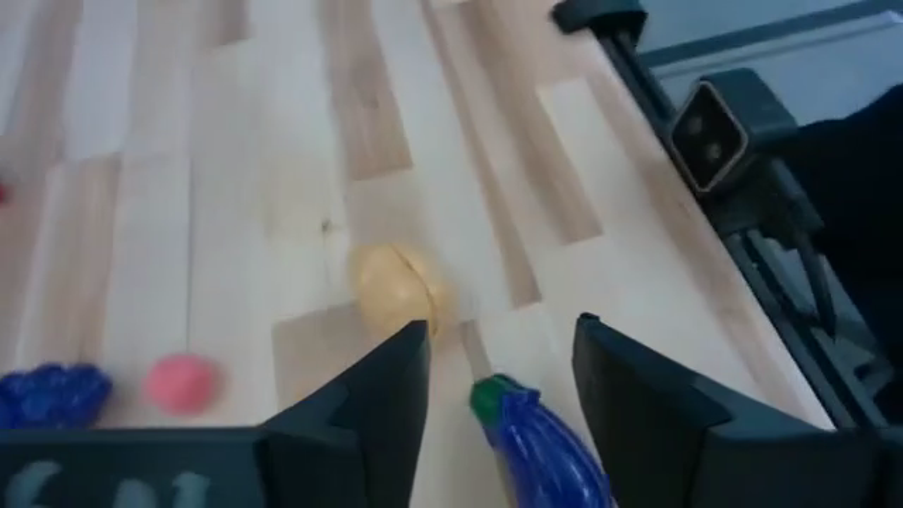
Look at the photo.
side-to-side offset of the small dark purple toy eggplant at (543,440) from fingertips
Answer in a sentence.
The left-right offset of the small dark purple toy eggplant at (543,440) with respect to the end effector is 23 mm to the right.
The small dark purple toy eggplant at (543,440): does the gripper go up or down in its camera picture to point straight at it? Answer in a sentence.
In my own camera frame, to point at the small dark purple toy eggplant at (543,440) I have to go down.
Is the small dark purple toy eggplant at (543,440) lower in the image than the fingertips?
Yes.
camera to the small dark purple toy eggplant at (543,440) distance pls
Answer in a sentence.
The z-distance from the camera to the small dark purple toy eggplant at (543,440) is 175 mm.
